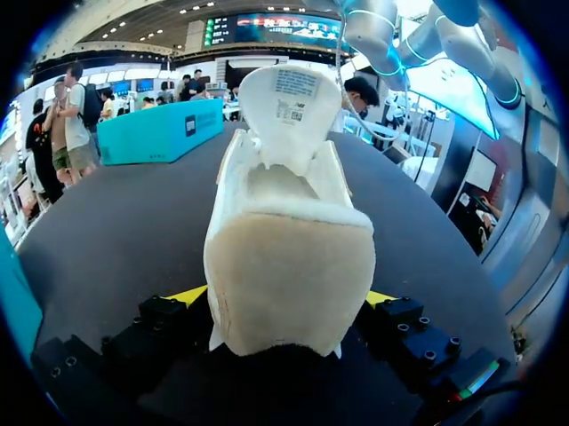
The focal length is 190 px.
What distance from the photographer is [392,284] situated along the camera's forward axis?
0.548 feet

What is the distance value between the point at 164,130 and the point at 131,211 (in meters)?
0.22

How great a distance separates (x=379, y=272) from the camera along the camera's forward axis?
7.08 inches

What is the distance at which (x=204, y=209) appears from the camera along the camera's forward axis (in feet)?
0.80

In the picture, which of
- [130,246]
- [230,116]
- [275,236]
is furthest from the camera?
[230,116]

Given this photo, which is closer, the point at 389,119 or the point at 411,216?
the point at 411,216

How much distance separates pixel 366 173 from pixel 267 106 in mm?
366

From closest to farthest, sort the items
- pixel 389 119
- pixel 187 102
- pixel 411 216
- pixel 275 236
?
pixel 275 236 < pixel 411 216 < pixel 187 102 < pixel 389 119

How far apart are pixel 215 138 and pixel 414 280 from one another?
63.8 cm

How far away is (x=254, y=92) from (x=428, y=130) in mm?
3489

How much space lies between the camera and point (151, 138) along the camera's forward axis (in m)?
0.33

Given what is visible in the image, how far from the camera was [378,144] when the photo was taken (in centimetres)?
286.7

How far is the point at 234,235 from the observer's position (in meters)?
0.05

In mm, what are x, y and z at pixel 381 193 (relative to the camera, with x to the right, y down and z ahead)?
(201, -48, 341)

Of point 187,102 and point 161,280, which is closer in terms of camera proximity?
point 161,280

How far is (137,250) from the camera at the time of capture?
166 mm

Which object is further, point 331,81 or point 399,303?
point 331,81

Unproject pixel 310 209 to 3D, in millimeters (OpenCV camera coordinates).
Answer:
(7, -2, 50)

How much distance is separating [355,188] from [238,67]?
727.8 centimetres

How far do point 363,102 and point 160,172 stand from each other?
119.5cm

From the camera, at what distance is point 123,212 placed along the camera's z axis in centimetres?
21.3

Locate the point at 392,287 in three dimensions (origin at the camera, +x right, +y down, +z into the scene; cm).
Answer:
(11.5, 7.3, 16.4)

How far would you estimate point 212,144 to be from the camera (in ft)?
1.66
